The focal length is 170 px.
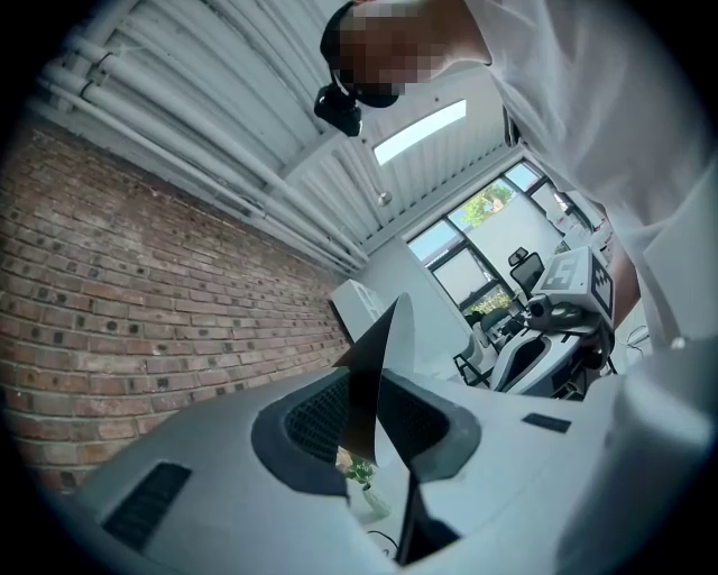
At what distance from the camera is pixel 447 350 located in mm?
2214

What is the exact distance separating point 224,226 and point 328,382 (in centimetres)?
135.1

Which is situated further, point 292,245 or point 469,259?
point 469,259

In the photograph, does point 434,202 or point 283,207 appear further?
point 434,202

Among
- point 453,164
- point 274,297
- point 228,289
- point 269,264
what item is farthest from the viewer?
point 453,164

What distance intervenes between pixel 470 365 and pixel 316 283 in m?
1.800

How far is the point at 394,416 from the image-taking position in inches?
3.25

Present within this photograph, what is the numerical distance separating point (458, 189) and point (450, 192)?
19.2 cm

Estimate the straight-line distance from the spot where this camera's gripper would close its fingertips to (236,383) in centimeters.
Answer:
71.8

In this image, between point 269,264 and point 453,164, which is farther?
point 453,164

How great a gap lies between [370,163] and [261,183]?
1.210m

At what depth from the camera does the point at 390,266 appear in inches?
109.94

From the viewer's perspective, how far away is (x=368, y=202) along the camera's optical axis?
2.270 m

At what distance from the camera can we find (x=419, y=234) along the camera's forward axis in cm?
299.9

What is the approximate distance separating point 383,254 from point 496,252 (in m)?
1.995

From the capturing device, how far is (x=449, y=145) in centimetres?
188.4

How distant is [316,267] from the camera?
1.967 meters

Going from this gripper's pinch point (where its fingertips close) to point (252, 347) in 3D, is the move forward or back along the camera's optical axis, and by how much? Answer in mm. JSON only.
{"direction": "forward", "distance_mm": 580}

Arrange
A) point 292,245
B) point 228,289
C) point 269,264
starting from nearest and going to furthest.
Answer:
point 228,289 < point 269,264 < point 292,245

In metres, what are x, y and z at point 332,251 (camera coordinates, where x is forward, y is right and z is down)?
(2.185, -0.370, -0.452)

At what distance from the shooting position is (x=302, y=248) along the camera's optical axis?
1839mm

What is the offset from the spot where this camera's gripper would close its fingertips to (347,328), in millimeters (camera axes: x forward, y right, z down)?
(1553, -145, 375)

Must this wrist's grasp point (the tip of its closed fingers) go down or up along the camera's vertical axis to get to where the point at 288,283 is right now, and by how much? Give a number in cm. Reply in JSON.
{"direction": "up", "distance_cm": 6.9}

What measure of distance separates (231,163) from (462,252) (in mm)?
3307

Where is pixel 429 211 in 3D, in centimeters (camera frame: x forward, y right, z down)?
(270.0, 117.8, -127.8)

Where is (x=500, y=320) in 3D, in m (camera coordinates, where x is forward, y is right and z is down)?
(1.936, 1.924, 0.484)

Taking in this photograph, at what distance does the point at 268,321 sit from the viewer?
870mm
